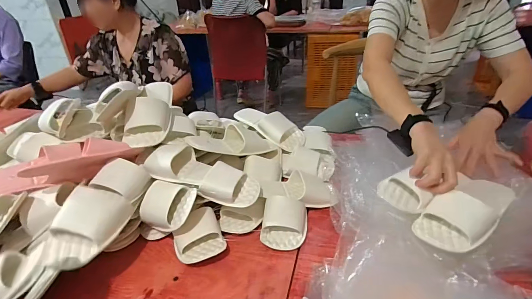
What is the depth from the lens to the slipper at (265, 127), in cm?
94.9
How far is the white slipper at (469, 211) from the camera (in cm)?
57.1
